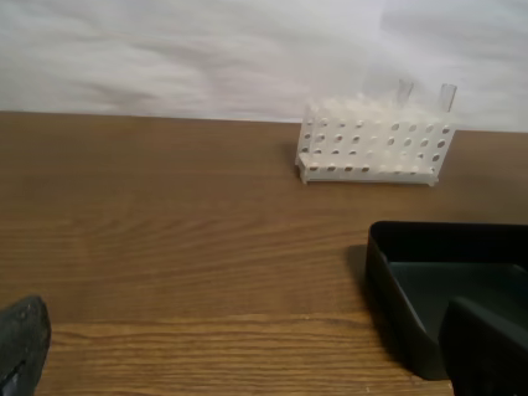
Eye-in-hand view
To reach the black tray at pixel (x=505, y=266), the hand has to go right.
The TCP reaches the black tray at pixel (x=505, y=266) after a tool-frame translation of 240 mm right, 179 mm down and 251 mm forward.
